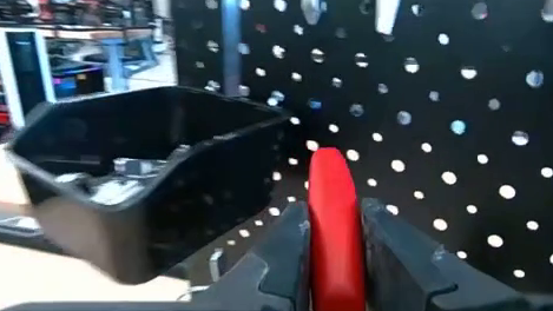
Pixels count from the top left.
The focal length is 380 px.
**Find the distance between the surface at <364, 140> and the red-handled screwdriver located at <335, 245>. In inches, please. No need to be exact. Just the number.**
5

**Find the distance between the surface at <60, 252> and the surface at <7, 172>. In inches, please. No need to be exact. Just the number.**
14

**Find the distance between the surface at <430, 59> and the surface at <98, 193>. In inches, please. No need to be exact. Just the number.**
6

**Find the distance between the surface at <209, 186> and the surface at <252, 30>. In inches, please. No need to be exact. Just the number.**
4

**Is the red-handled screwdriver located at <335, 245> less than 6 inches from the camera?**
yes

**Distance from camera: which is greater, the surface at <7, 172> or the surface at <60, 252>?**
surface at <7, 172>

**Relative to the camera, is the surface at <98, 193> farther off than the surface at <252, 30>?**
no

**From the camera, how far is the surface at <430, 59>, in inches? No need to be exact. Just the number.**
7

